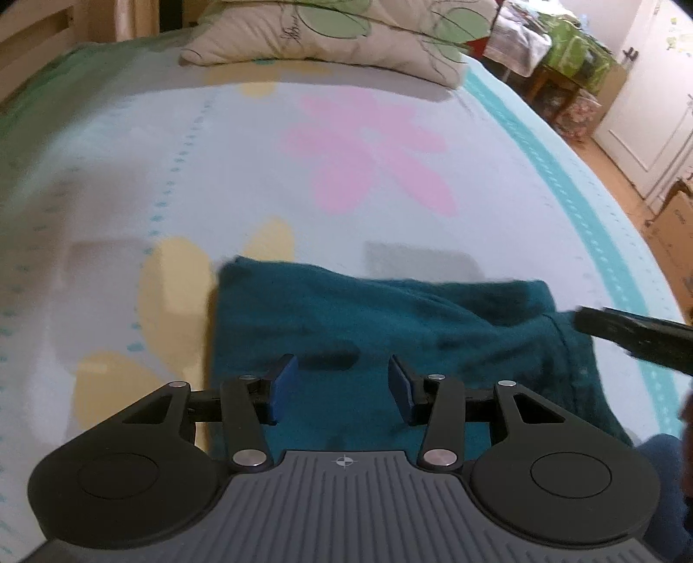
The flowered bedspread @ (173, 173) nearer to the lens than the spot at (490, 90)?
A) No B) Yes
B)
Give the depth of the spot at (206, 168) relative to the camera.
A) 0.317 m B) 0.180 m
A)
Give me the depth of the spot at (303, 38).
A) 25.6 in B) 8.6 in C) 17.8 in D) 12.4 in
C)
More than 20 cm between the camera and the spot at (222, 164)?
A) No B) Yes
B)
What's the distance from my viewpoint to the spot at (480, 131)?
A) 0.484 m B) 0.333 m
A)
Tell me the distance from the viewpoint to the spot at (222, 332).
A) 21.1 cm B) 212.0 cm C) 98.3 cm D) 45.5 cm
A)
